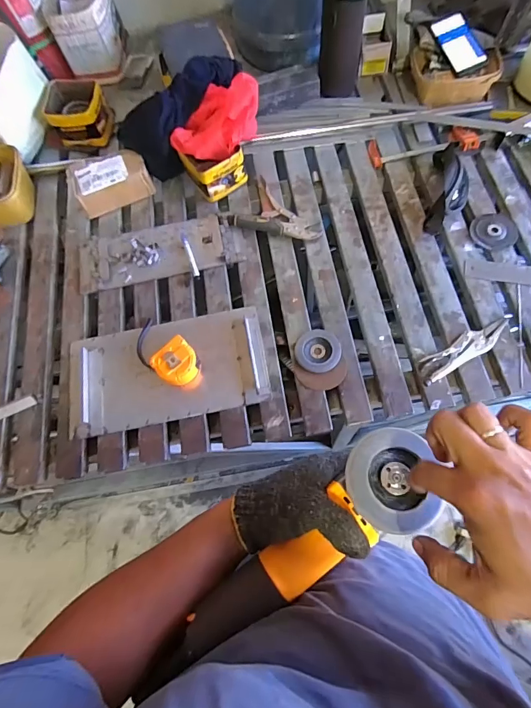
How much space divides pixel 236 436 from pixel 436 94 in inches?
35.96

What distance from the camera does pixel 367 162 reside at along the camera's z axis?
0.89 metres

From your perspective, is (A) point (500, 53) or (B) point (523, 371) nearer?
(B) point (523, 371)

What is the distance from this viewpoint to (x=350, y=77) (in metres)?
0.93

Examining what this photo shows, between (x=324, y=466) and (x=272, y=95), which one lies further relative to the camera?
(x=272, y=95)

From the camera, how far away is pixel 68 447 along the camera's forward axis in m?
0.73

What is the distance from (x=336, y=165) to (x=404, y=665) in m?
0.93

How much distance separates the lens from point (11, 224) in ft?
2.93

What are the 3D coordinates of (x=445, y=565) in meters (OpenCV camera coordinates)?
(0.131, 0.153, 0.272)

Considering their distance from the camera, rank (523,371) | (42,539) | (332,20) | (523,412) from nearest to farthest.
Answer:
(523,412) → (523,371) → (332,20) → (42,539)

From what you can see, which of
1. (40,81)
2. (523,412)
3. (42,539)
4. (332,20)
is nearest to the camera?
(523,412)

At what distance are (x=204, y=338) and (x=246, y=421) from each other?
0.19 metres

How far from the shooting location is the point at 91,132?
938 millimetres

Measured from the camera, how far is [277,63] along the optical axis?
994 millimetres

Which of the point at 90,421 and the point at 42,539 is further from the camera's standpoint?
the point at 42,539

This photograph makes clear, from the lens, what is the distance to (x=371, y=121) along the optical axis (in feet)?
3.07

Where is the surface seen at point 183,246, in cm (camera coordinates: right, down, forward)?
(-17.6, -23.2, 84.8)

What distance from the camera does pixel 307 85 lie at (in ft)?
3.02

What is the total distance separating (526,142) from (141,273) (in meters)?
0.91

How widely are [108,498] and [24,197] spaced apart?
1126 mm

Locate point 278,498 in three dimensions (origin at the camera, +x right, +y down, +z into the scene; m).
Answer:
(0.013, 0.137, 0.365)

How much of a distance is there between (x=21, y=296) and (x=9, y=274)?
2.33 inches

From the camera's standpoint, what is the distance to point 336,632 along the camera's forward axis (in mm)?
305
